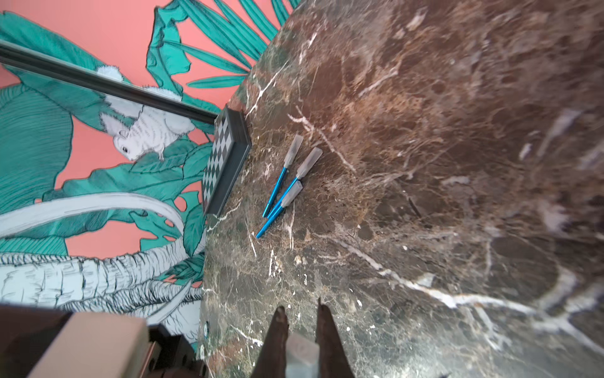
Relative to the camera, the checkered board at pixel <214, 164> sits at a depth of 0.52m.
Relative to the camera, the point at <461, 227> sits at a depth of 0.14m.
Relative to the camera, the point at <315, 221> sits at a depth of 0.26m.
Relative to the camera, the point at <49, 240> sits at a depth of 0.51m.
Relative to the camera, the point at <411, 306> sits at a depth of 0.16m.
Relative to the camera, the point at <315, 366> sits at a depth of 0.07m.
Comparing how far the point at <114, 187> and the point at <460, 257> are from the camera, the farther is the point at <114, 187>.
